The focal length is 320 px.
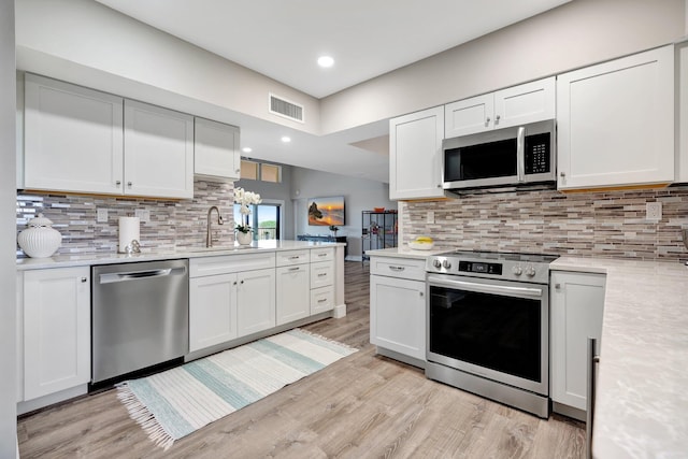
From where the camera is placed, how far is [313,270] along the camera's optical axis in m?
3.69

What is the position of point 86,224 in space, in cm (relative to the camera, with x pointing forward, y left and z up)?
(262, 210, 4)

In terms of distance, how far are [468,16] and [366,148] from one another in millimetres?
2400

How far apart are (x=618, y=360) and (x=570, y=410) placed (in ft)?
6.05

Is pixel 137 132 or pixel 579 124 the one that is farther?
pixel 137 132

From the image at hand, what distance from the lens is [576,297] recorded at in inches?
73.4

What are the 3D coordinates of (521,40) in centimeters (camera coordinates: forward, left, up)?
(239, -132, 140)

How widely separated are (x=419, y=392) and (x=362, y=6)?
270 centimetres

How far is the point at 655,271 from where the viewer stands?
1655 mm

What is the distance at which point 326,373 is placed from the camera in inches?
98.3

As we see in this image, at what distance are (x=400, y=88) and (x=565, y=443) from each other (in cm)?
291

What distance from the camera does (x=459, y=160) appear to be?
2627 mm

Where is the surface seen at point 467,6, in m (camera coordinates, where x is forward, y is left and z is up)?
(2.23, -0.85, 1.54)

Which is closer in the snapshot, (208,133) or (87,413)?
(87,413)

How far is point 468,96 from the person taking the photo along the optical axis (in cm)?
265

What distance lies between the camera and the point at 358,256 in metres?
10.1

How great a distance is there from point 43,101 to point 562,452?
385cm

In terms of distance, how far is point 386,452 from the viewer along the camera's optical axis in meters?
1.65

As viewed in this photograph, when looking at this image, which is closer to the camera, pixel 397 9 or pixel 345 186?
pixel 397 9

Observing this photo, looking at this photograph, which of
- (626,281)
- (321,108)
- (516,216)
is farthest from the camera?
(321,108)

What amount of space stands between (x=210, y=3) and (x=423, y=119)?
186cm

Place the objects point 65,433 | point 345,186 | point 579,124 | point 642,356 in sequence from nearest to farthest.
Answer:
point 642,356, point 65,433, point 579,124, point 345,186

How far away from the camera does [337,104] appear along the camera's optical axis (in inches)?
144
